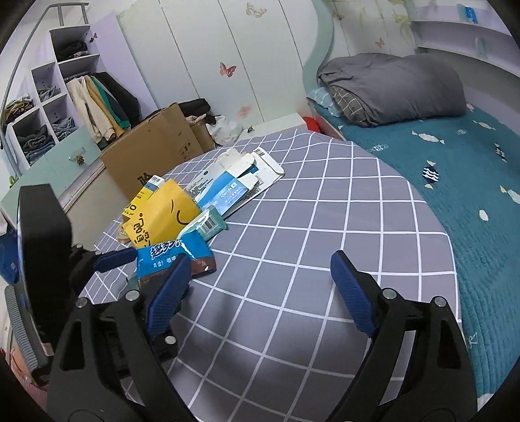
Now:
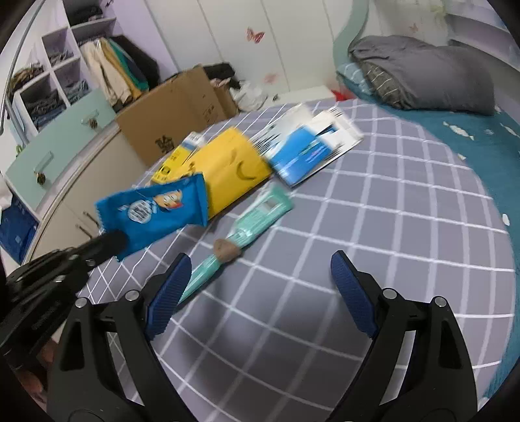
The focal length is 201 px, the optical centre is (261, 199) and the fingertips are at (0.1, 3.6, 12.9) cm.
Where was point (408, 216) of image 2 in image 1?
[319, 232]
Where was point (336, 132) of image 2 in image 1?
[258, 170]
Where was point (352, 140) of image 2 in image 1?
[274, 175]
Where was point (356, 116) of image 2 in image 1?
[292, 146]
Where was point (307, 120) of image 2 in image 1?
[234, 162]
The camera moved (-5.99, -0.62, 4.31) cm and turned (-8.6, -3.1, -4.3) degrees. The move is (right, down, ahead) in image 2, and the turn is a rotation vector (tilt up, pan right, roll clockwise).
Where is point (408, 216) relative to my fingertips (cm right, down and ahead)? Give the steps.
Match in image 1: (319, 232)
Lens distortion: too large to triangulate
Estimated depth ≈ 12.9 cm
Right of the camera ≈ 11.8 cm
Down from the camera ≈ 1.3 cm
Offset = (right, down, depth) − fingertips = (11.8, 1.3, 12.9) − (0.1, 3.6, 12.9) = (11.7, -2.3, 0.0) cm
Between the fingers? no
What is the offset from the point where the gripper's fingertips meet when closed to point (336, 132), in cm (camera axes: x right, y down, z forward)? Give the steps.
Match in image 1: (258, 170)
Lens distortion: too large to triangulate
Estimated depth ≈ 20.5 cm
Right of the camera ≈ 8.5 cm
Down from the camera ≈ -7.6 cm
Offset = (right, down, depth) − fingertips = (8.5, -7.6, 20.5) − (0.1, 3.6, 12.9) = (8.4, -11.2, 7.6) cm
Between the fingers? no
